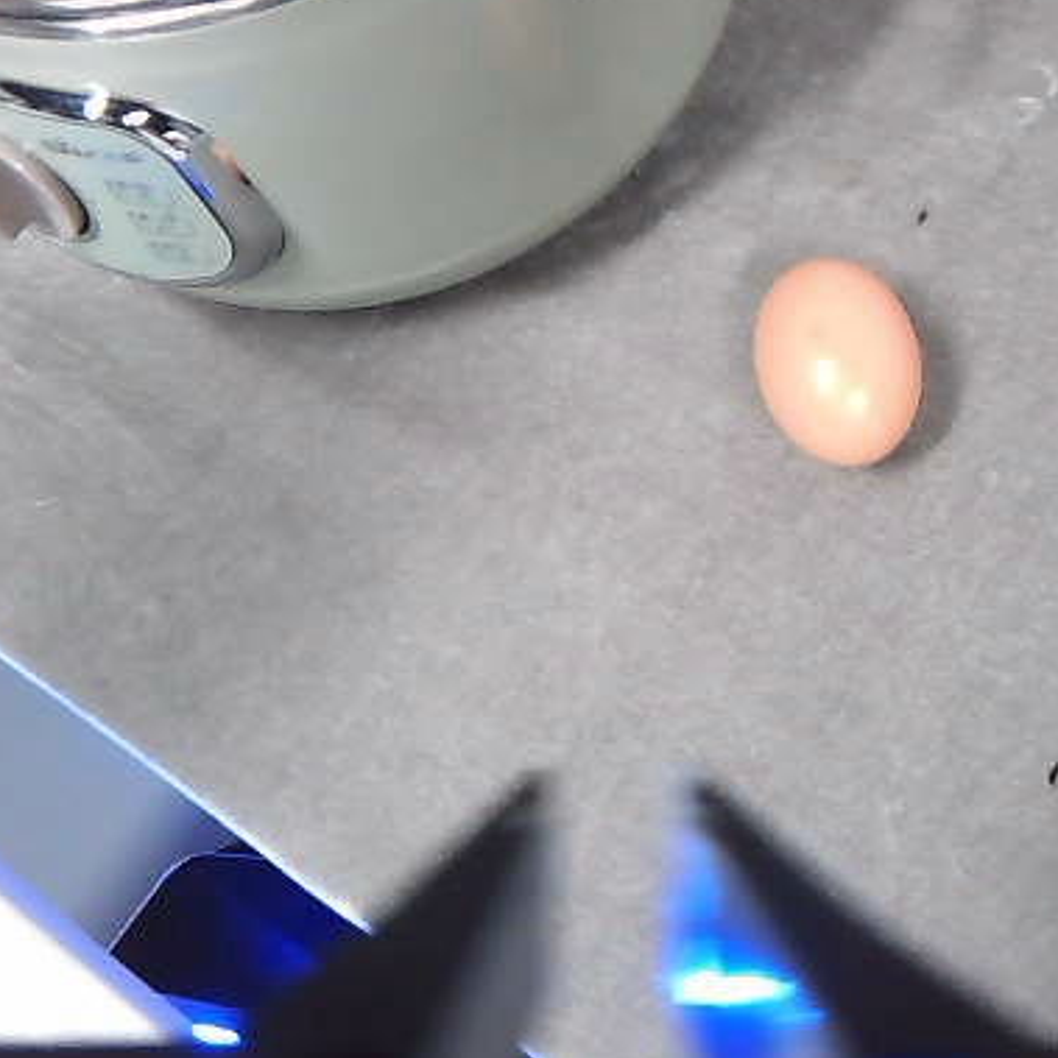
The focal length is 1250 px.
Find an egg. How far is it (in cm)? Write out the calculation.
Pixel: (838, 358)
Endpoints: (837, 261), (837, 464)
Span in pixels = 464 - 261 = 203 px
True span ~ 5.6 cm
Depth = focal length * true span / span in pixels = 1250 * 5.6 / 203 = 34.5 cm
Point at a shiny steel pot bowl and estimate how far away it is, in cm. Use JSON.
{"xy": [249, 99], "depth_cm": 28.4}
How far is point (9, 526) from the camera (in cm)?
38.9
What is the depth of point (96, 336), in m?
0.408
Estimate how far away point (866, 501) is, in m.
0.351
